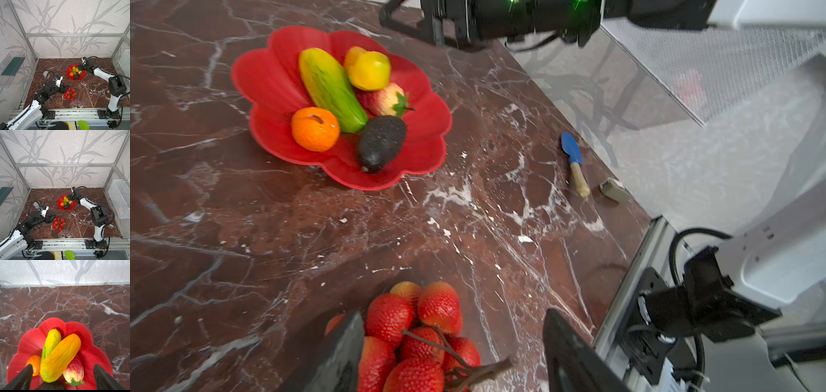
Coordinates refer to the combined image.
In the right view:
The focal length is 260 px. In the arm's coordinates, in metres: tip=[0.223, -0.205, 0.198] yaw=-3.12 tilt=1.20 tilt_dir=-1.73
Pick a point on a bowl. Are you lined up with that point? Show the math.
Bowl: at (270, 77)
Spot straight below the gripper: (373, 365)
Offset right in the image ~ -0.160 m
Offset up in the image ~ 0.254 m
Image right, in the arm's axes = (cos(yaw), sin(yaw)) = (cos(-3.12), sin(-3.12)) = (-1.000, -0.022)
Image up, in the arm's axes = (-sin(yaw), cos(yaw)) = (0.022, -1.000)
Move = offset right * image right + offset up * image up = -0.160 * (-1.000, -0.022) + 0.254 * (0.022, -1.000) = (0.166, -0.250) m
Target = tip + move = (0.223, -0.205) + (0.166, -0.250) = (0.389, -0.455) m
Length of the move = sqrt(0.166**2 + (-0.250)**2) = 0.300 m
Lined up (within 0.02 m)? 0.300 >= 0.02, so no
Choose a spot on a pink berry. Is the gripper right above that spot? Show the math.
Pink berry: at (383, 98)
Spot straight below the gripper: (373, 365)
Offset right in the image ~ -0.035 m, ignoring height (the point only appears right of the landing spot because of the viewpoint)
Offset up in the image ~ 0.288 m
Image right, in the arm's axes = (cos(yaw), sin(yaw)) = (cos(-3.12), sin(-3.12)) = (-1.000, -0.022)
Image up, in the arm's axes = (-sin(yaw), cos(yaw)) = (0.022, -1.000)
Move = offset right * image right + offset up * image up = -0.035 * (-1.000, -0.022) + 0.288 * (0.022, -1.000) = (0.041, -0.287) m
Target = tip + move = (0.223, -0.205) + (0.041, -0.287) = (0.264, -0.492) m
Length of the move = sqrt(0.041**2 + (-0.287)**2) = 0.290 m
Lined up (within 0.02 m)? 0.290 >= 0.02, so no
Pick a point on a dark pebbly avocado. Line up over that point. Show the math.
Dark pebbly avocado: at (381, 141)
Spot straight below the gripper: (373, 365)
Offset right in the image ~ -0.026 m, ignoring height (the point only appears right of the landing spot because of the viewpoint)
Offset up in the image ~ 0.208 m
Image right, in the arm's axes = (cos(yaw), sin(yaw)) = (cos(-3.12), sin(-3.12)) = (-1.000, -0.022)
Image up, in the arm's axes = (-sin(yaw), cos(yaw)) = (0.022, -1.000)
Move = offset right * image right + offset up * image up = -0.026 * (-1.000, -0.022) + 0.208 * (0.022, -1.000) = (0.031, -0.207) m
Target = tip + move = (0.223, -0.205) + (0.031, -0.207) = (0.254, -0.412) m
Length of the move = sqrt(0.031**2 + (-0.207)**2) = 0.209 m
Already lined up (within 0.02 m)? 0.209 >= 0.02, so no
